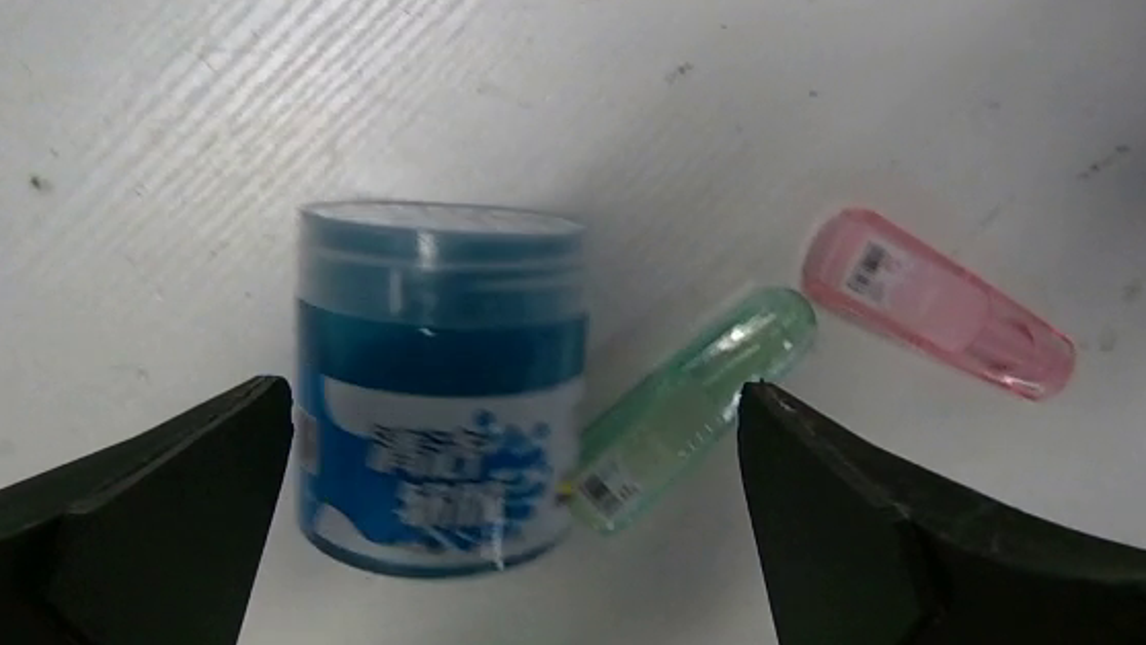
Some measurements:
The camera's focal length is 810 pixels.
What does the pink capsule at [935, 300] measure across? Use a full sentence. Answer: Measured across, the pink capsule at [935, 300] comes to 2.5 centimeters.
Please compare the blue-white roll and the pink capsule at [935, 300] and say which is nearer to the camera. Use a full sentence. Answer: Of the blue-white roll and the pink capsule at [935, 300], the shallower in depth is the blue-white roll.
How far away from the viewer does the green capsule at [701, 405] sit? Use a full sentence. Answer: The depth of the green capsule at [701, 405] is 21.5 centimeters.
